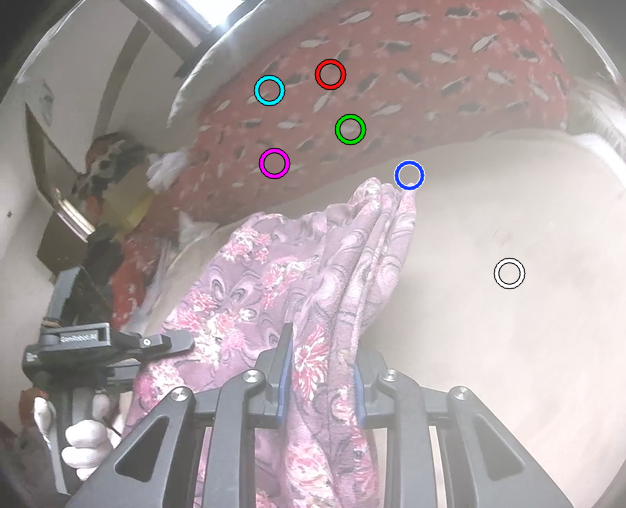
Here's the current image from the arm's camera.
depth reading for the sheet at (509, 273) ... 151 mm
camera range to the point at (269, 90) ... 338 mm
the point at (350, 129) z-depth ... 368 mm
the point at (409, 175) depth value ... 292 mm
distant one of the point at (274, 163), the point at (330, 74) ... the point at (274, 163)
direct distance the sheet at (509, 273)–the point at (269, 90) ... 440 mm
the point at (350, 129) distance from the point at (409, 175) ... 154 mm
